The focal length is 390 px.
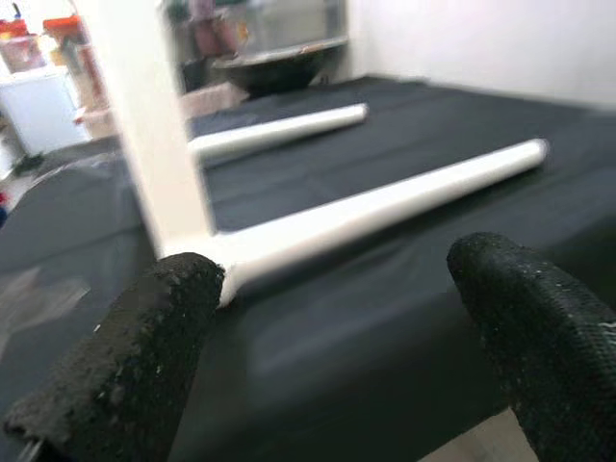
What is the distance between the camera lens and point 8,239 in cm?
47.1

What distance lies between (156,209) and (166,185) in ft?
0.06

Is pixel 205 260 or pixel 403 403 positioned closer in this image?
pixel 205 260

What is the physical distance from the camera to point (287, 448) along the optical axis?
0.23 m

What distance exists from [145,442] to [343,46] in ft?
4.04

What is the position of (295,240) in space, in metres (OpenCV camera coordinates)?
(-0.013, 0.008, 0.308)

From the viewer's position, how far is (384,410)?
0.25 meters

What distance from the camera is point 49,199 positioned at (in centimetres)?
57.5

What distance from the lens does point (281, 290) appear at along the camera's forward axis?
0.30 meters

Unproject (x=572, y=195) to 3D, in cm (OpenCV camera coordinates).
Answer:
(24.5, -3.2, 36.4)

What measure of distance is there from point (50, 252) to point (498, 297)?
0.47m

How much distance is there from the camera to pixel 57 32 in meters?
1.18

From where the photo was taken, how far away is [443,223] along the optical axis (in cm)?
34.8

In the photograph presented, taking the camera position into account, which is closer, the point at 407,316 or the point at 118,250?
the point at 407,316

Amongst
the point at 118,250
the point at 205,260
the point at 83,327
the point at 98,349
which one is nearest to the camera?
the point at 98,349

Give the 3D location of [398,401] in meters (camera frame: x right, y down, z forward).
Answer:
(0.057, 0.112, 0.253)

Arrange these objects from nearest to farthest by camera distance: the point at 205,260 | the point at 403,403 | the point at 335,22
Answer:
the point at 205,260 < the point at 403,403 < the point at 335,22

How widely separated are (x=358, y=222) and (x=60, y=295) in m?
0.27

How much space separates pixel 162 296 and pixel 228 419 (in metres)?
0.17

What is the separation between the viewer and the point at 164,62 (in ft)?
0.76

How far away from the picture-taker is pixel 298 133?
0.67 metres

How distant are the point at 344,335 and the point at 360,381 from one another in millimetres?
29
